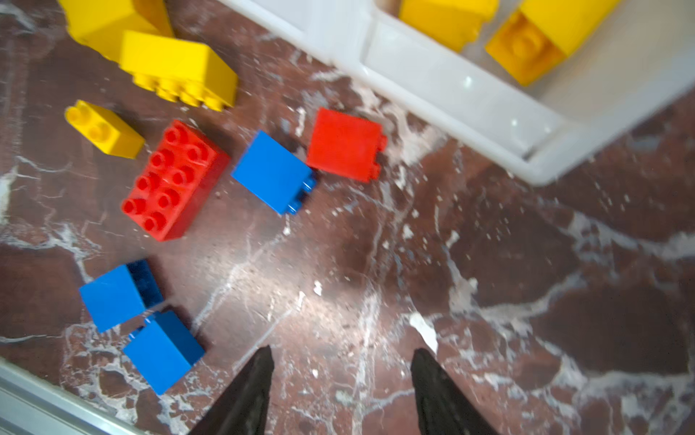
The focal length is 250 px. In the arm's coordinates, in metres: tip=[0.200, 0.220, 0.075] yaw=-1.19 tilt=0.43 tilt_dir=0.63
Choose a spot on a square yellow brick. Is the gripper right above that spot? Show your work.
Square yellow brick: at (92, 120)
Going straight down, the gripper lands at: (347, 294)
Offset right in the picture ≈ -0.155 m
Offset up in the picture ≈ 0.105 m
Picture right, in the arm's axes = (cos(yaw), sin(yaw)) = (cos(-1.19), sin(-1.19)) = (0.372, -0.928)
Picture up, in the arm's axes = (-sin(yaw), cos(yaw)) = (0.928, 0.372)
Move = offset right × picture right + offset up × picture up = -0.155 × (0.372, -0.928) + 0.105 × (0.928, 0.372) = (0.040, 0.183) m
New position = tip + move = (0.200, 0.220) + (0.040, 0.183) = (0.240, 0.403) m
Distance to move = √(0.040² + 0.183²) = 0.187 m
Lined up (within 0.02 m)? 0.187 ≥ 0.02, so no
